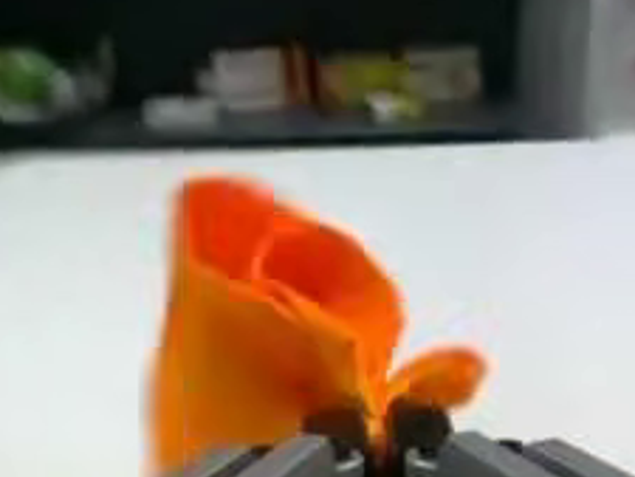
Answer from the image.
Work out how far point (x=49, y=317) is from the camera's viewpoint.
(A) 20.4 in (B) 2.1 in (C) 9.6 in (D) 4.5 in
A
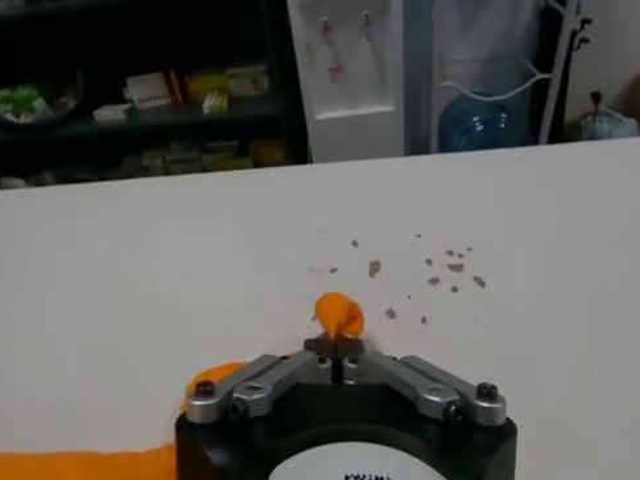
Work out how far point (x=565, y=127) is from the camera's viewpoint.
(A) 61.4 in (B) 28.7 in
A
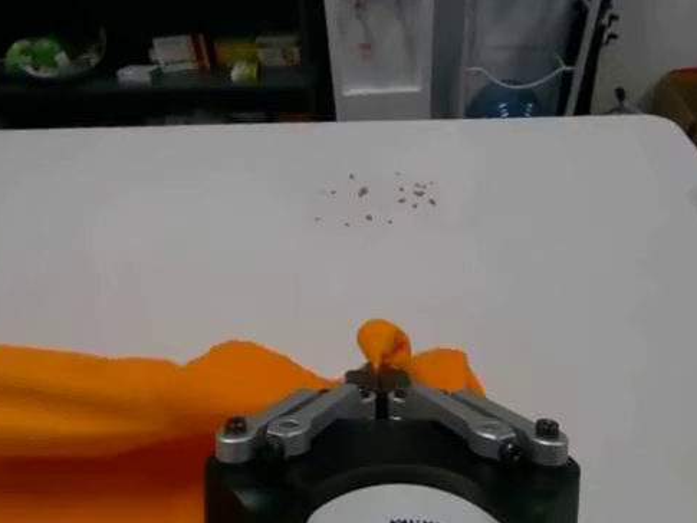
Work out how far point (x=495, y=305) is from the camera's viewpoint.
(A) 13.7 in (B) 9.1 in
A
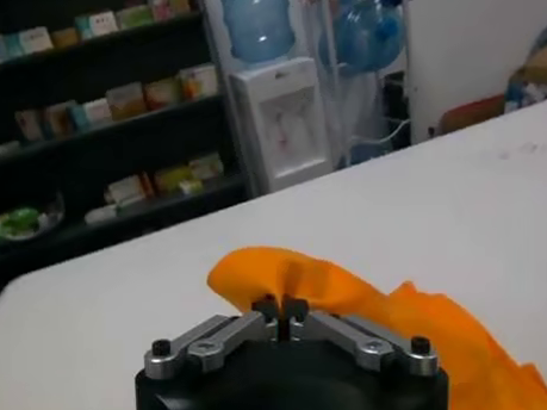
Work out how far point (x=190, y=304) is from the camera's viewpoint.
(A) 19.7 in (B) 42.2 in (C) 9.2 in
A
